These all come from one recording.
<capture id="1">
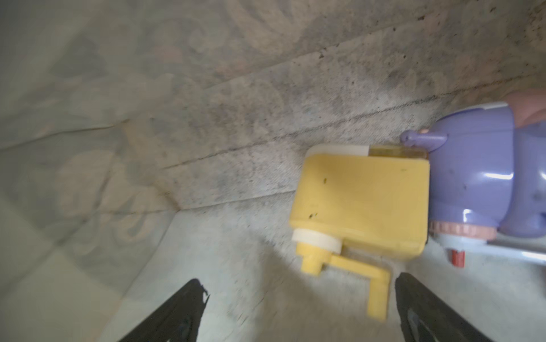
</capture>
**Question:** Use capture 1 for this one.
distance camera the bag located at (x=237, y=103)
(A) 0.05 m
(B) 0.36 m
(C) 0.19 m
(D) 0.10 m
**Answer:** C

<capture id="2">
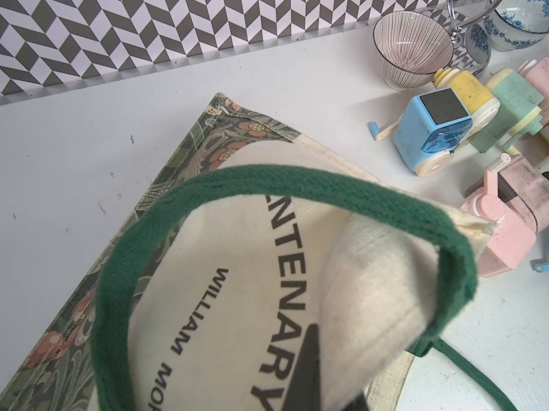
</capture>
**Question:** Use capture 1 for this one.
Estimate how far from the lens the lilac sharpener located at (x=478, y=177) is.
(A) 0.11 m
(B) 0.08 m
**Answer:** A

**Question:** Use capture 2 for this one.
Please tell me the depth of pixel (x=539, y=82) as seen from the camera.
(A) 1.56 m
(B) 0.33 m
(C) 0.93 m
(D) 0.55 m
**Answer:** B

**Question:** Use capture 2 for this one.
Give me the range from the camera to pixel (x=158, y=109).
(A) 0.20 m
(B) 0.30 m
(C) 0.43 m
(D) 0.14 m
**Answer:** C

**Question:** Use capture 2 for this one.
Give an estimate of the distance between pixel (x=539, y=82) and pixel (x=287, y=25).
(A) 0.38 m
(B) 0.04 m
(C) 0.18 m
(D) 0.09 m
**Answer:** A

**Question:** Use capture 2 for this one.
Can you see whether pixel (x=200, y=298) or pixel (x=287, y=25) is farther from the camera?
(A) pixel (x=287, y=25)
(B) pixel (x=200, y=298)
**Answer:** A

